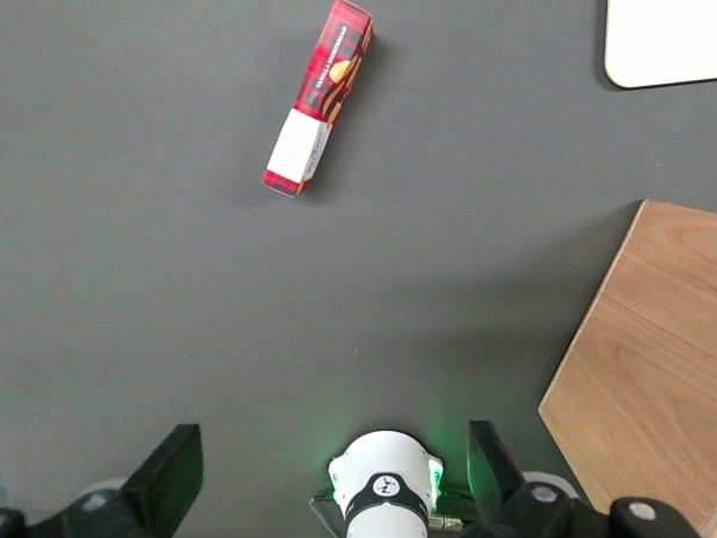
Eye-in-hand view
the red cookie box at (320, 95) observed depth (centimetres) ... 49.4
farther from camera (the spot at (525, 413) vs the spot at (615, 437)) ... spot at (525, 413)
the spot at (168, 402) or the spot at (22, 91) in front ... spot at (22, 91)
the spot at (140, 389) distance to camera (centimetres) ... 72.7
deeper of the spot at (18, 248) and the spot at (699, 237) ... spot at (18, 248)
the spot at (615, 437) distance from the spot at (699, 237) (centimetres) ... 24.1
